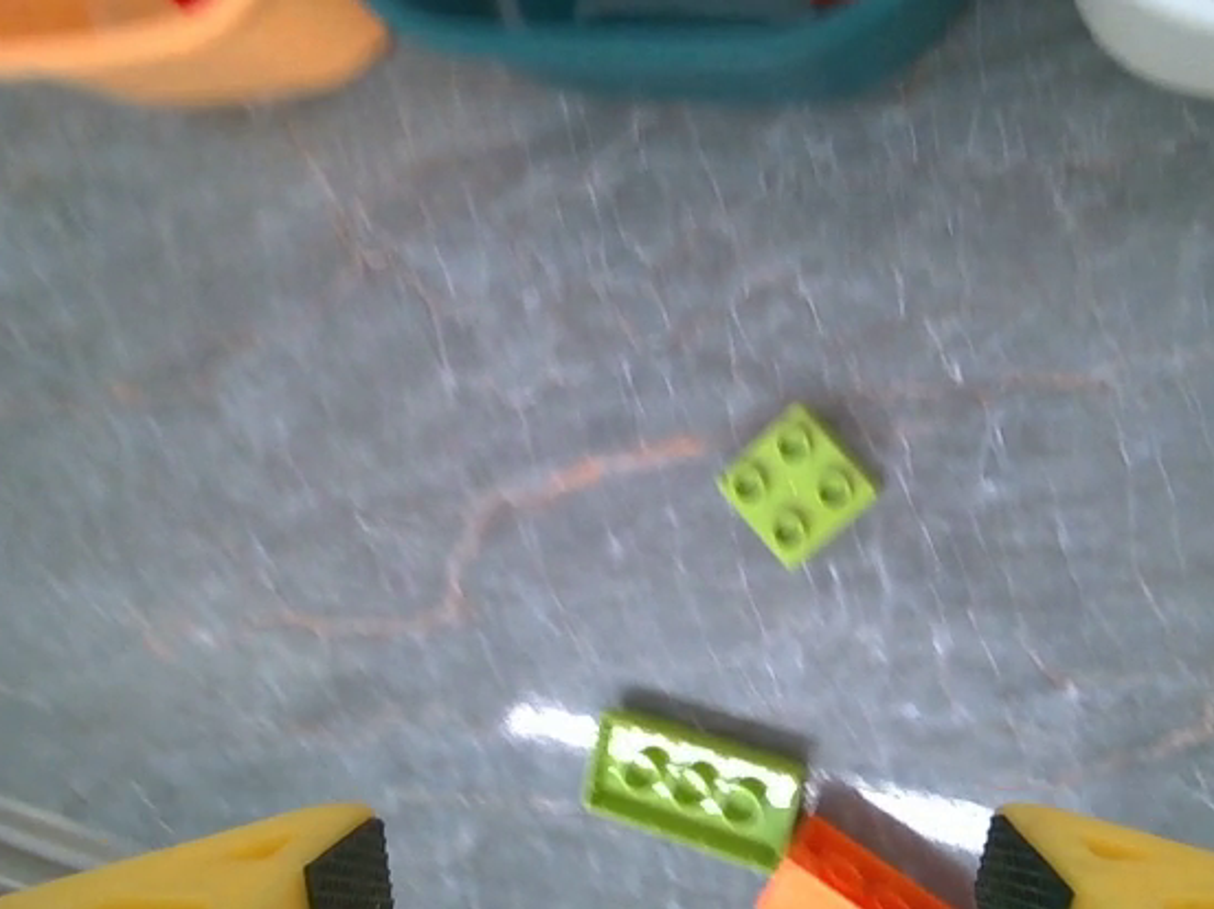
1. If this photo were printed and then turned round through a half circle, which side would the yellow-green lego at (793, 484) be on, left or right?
left
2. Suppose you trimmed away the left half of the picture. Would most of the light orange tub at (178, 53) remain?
no
